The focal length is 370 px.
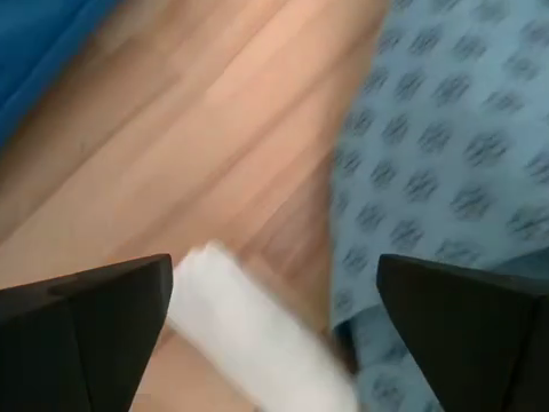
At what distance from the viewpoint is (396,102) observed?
128 mm

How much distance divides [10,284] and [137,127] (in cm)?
7.7

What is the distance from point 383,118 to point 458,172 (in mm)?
35

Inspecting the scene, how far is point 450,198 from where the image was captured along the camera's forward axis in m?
0.105

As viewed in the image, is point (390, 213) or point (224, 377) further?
point (224, 377)

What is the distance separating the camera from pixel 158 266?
9.1cm

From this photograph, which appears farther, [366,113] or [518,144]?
[366,113]

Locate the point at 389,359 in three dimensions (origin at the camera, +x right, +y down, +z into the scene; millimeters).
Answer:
(36, 49, 120)

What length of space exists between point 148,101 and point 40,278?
8.1cm

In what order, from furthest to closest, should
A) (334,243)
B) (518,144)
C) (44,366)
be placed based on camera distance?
(334,243) > (518,144) > (44,366)

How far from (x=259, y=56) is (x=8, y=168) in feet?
0.363

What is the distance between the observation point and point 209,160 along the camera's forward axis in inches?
5.91

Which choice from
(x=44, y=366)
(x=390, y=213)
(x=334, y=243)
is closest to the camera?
(x=44, y=366)

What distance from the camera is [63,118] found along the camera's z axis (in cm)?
14.1

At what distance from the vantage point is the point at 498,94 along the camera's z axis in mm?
107

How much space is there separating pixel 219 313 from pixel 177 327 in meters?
0.018

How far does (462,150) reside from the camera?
0.347 ft

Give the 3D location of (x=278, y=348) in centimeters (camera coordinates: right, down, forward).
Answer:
(0.1, 5.2, 13.6)

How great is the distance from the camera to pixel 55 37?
114 mm

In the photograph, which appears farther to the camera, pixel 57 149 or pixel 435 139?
pixel 57 149

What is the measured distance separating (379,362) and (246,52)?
13.0cm

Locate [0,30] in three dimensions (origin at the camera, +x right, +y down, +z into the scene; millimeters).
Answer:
(-80, -52, 102)

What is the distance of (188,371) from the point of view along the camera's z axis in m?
0.139
